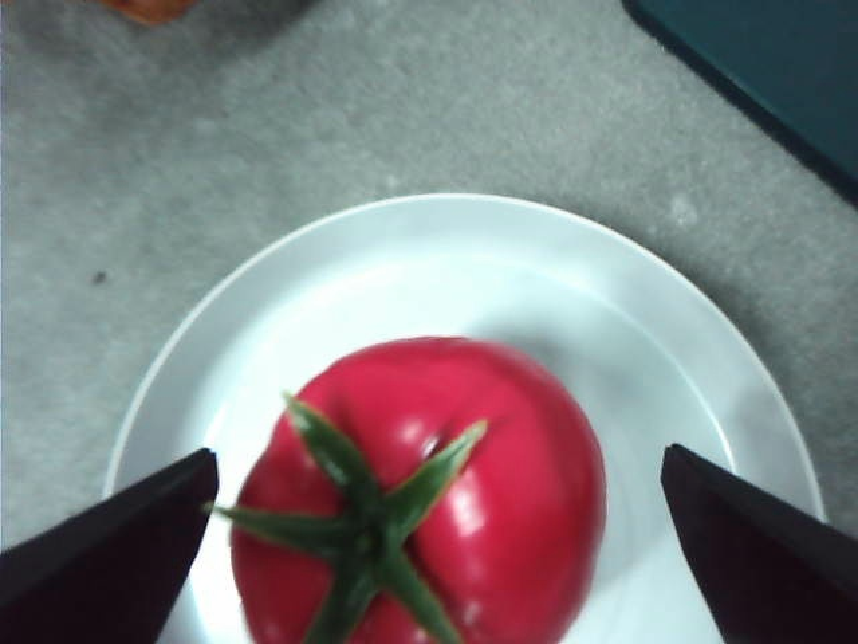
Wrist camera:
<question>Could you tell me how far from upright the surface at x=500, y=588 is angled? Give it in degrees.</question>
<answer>64</answer>
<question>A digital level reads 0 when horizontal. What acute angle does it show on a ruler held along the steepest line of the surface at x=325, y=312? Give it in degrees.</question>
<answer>9</answer>
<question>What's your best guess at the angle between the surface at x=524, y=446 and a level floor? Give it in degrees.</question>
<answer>31</answer>
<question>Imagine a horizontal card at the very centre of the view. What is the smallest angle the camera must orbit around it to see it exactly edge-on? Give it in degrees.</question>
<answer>76</answer>
